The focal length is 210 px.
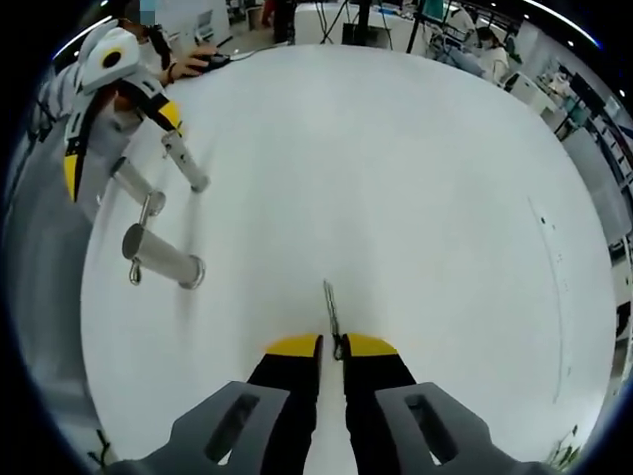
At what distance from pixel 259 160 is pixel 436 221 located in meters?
0.16

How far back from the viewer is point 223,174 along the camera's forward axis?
17.2 cm

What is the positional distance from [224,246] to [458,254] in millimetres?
178

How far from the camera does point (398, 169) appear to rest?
17.3cm

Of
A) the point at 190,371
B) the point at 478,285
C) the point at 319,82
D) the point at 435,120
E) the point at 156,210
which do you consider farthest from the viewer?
the point at 319,82

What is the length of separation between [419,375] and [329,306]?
0.260 feet

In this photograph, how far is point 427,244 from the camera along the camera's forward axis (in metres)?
0.14

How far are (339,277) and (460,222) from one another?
11.6 cm

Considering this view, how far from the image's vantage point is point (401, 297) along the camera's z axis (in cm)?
12.9

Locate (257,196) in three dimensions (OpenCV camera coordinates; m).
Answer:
(-0.047, -0.032, 0.161)

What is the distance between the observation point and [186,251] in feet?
0.47

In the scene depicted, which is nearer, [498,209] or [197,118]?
[498,209]

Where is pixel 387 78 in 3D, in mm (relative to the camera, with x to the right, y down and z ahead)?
(110, -256, 256)

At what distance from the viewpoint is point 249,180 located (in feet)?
0.55

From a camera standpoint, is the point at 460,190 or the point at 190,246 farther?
the point at 460,190

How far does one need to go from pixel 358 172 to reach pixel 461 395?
0.20m

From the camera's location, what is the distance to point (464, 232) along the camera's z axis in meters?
0.15

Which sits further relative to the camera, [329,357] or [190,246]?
[190,246]

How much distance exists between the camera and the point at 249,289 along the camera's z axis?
133 millimetres

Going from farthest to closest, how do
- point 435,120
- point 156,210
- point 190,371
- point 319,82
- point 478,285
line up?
point 319,82, point 435,120, point 156,210, point 478,285, point 190,371

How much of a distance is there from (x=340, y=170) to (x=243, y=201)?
3.27 inches

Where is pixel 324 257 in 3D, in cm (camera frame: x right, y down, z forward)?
(0.5, 1.3, 14.1)

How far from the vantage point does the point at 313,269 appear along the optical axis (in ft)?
0.45
